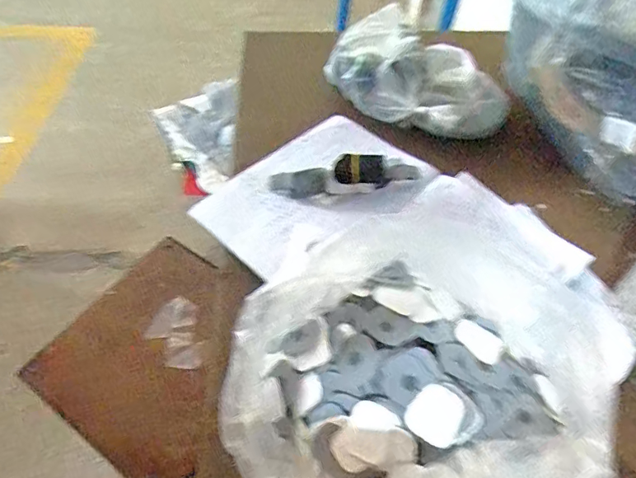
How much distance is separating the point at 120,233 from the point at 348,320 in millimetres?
1147

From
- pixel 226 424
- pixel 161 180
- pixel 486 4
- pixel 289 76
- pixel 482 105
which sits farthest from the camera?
pixel 161 180

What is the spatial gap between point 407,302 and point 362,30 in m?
0.416

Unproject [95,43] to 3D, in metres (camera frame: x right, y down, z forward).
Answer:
(-0.750, -0.659, 1.558)

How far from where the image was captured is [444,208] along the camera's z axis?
0.514m

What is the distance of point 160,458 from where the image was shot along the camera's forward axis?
578mm

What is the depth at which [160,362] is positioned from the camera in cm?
64.9

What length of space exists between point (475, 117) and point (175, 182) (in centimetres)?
100.2

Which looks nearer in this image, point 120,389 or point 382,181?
point 382,181

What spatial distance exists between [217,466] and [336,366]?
0.298 m

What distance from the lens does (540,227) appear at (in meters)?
0.505

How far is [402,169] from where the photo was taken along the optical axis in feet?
1.753

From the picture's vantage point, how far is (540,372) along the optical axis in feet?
1.305

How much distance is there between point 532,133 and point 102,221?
1.237m

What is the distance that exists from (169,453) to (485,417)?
416 millimetres

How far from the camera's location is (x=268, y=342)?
0.397m

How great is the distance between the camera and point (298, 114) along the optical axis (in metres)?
0.993

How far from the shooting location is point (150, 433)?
0.600m

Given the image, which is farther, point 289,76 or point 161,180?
point 161,180

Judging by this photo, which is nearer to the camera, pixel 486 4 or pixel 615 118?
pixel 615 118

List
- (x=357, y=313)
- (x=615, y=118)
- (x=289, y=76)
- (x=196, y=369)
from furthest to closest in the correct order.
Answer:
1. (x=289, y=76)
2. (x=196, y=369)
3. (x=615, y=118)
4. (x=357, y=313)

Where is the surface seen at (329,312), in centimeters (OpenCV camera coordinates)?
(1.0, 6.3, 39.8)

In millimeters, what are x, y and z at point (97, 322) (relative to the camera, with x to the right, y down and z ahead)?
(-331, 126, 695)
